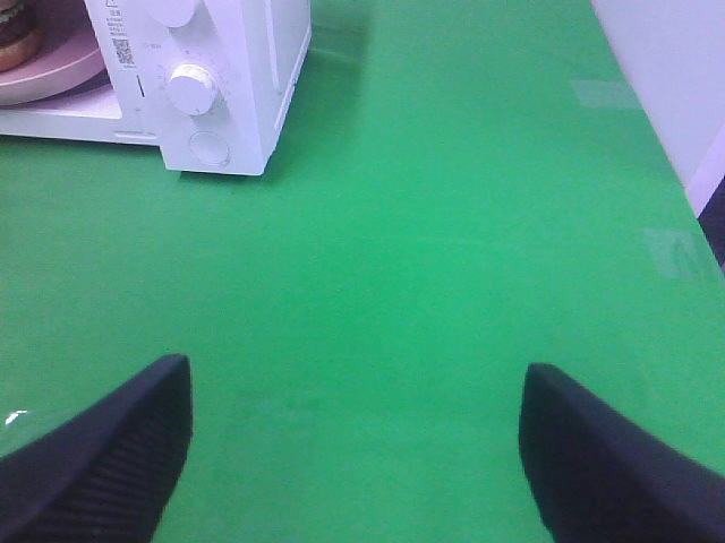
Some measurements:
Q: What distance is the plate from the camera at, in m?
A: About 0.517 m
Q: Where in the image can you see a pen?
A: Not in frame
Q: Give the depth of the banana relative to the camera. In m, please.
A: Not in frame
